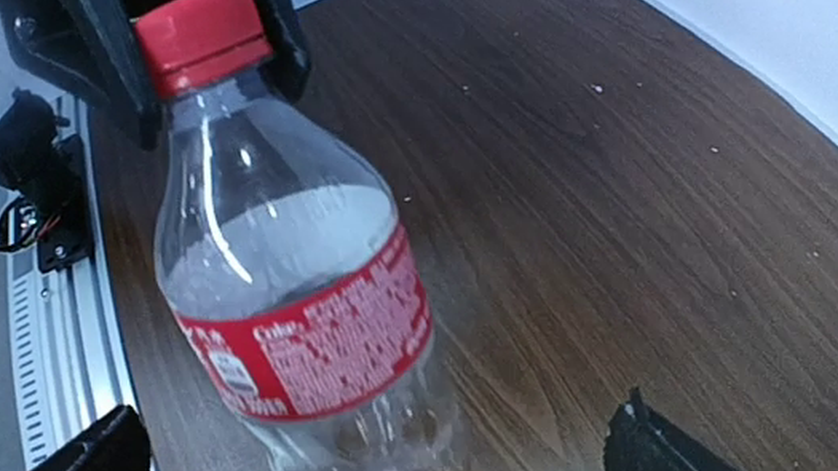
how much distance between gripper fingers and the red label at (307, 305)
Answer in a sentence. The straight-line distance between the gripper tips and the red label at (307, 305) is 32 mm.
